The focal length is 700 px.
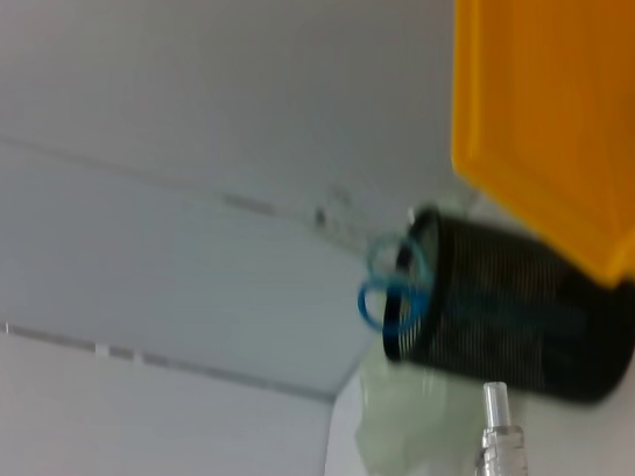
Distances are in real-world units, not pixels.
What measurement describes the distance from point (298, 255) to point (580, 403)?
39.3 centimetres

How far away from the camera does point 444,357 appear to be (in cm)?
34.0

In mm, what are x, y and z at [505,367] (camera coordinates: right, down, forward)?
(91, 63, 342)

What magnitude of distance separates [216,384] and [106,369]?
0.480 feet

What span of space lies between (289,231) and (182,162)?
0.125m

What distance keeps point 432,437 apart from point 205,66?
309 millimetres

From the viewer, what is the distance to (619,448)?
0.328 m

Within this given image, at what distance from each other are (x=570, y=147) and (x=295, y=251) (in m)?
0.452

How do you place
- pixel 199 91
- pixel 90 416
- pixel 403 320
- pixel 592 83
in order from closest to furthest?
pixel 592 83
pixel 403 320
pixel 199 91
pixel 90 416

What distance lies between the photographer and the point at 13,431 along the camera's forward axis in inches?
34.71

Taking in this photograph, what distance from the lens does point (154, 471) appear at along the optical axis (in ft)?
2.949

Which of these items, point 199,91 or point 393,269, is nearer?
point 393,269

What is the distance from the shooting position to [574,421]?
0.371 meters

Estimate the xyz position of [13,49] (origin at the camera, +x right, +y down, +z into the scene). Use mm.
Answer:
(-227, -141, 539)

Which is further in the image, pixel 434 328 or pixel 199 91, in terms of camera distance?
pixel 199 91

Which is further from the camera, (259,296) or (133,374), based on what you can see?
(133,374)

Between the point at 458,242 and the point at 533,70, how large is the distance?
8.5 cm

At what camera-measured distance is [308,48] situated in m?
0.501

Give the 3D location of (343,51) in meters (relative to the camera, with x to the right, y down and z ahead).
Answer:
(0.018, -0.131, 0.500)

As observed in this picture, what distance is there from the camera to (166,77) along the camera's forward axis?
0.541m

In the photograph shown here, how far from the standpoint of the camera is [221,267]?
2.464 feet

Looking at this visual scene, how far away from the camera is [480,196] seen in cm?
60.5

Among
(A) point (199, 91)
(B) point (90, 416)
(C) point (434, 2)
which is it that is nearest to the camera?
(C) point (434, 2)
